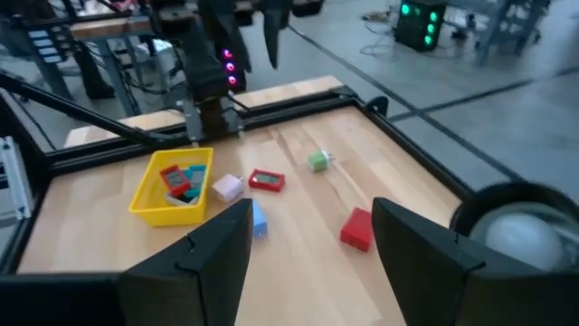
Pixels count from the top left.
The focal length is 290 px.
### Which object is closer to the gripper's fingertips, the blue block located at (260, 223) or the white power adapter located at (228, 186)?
the blue block

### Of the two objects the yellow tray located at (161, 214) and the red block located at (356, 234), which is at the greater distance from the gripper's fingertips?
the yellow tray

